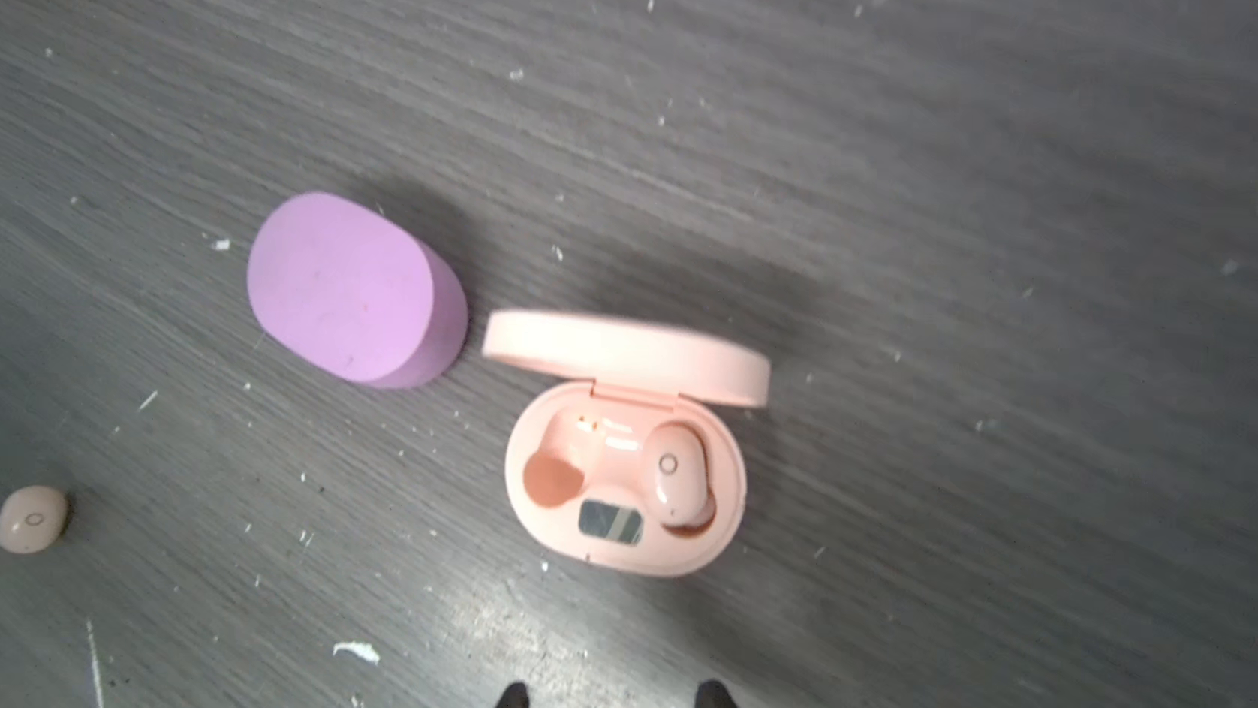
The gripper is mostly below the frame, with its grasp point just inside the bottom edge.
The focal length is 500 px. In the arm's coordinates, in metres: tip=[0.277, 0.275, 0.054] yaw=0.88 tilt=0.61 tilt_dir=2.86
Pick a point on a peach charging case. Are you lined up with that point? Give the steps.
Peach charging case: at (645, 372)
Going straight down, the gripper lands at: (653, 633)
Gap right in the picture ≈ 0.008 m
Gap up in the picture ≈ 0.057 m
Picture right, in the arm's axes = (cos(yaw), sin(yaw)) = (cos(0.88), sin(0.88)) = (0.637, 0.771)
Picture up, in the arm's axes = (-sin(yaw), cos(yaw)) = (-0.771, 0.637)
Move = gap right × picture right + gap up × picture up = 0.008 × (0.637, 0.771) + 0.057 × (-0.771, 0.637) = (-0.039, 0.042) m
Goal = tip + move = (0.277, 0.275) + (-0.039, 0.042) = (0.238, 0.317) m
Distance to move = √((-0.039)² + 0.042²) = 0.057 m
Lined up (within 0.02 m)? 0.057 ≥ 0.02, so no
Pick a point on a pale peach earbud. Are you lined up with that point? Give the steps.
Pale peach earbud: at (25, 528)
Going straight down, the gripper lands at: (653, 633)
Gap right in the picture ≈ -0.211 m
Gap up in the picture ≈ 0.023 m
Picture right, in the arm's axes = (cos(yaw), sin(yaw)) = (cos(0.88), sin(0.88)) = (0.637, 0.771)
Picture up, in the arm's axes = (-sin(yaw), cos(yaw)) = (-0.771, 0.637)
Move = gap right × picture right + gap up × picture up = -0.211 × (0.637, 0.771) + 0.023 × (-0.771, 0.637) = (-0.152, -0.148) m
Goal = tip + move = (0.277, 0.275) + (-0.152, -0.148) = (0.125, 0.127) m
Distance to move = √((-0.152)² + (-0.148)²) = 0.212 m
Lined up (within 0.02 m)? 0.212 ≥ 0.02, so no
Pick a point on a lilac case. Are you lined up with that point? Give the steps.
Lilac case: at (356, 293)
Going straight down, the gripper lands at: (653, 633)
Gap right in the picture ≈ -0.070 m
Gap up in the picture ≈ 0.083 m
Picture right, in the arm's axes = (cos(yaw), sin(yaw)) = (cos(0.88), sin(0.88)) = (0.637, 0.771)
Picture up, in the arm's axes = (-sin(yaw), cos(yaw)) = (-0.771, 0.637)
Move = gap right × picture right + gap up × picture up = -0.070 × (0.637, 0.771) + 0.083 × (-0.771, 0.637) = (-0.109, -0.001) m
Goal = tip + move = (0.277, 0.275) + (-0.109, -0.001) = (0.168, 0.274) m
Distance to move = √((-0.109)² + (-0.001)²) = 0.109 m
Lined up (within 0.02 m)? 0.109 ≥ 0.02, so no
